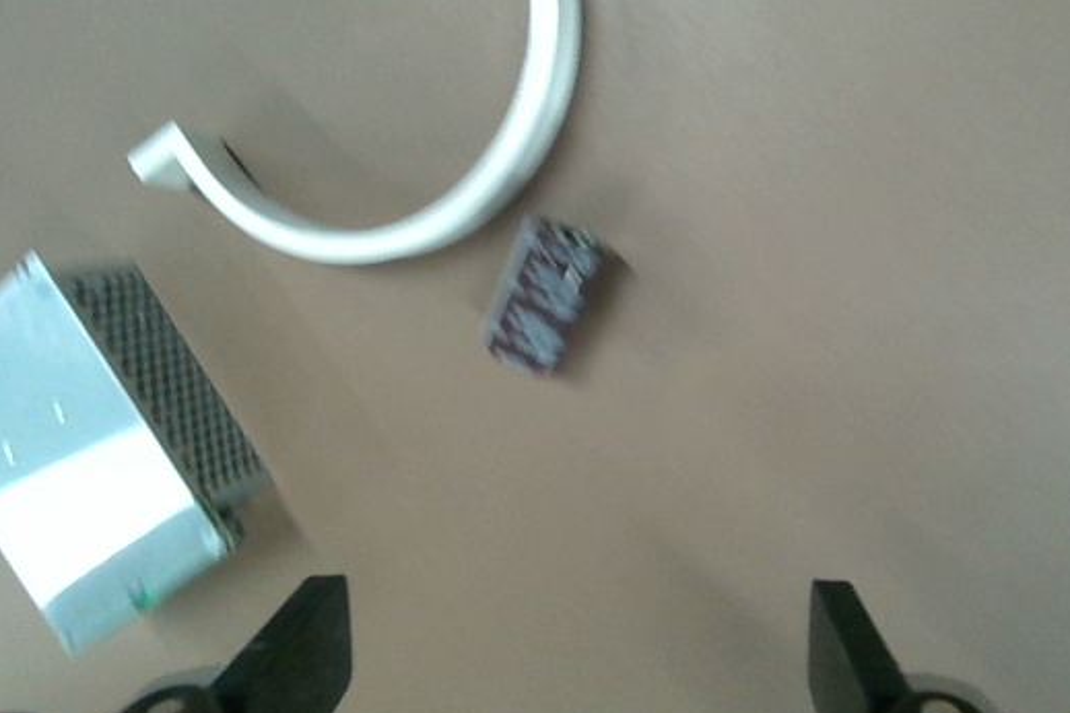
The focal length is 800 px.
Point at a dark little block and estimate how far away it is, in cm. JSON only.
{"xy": [551, 293], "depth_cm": 26.1}
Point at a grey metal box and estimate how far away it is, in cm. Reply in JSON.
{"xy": [108, 439], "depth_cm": 29.7}
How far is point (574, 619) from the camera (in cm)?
30.5
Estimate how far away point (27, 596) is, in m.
0.37
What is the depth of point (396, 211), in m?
0.30
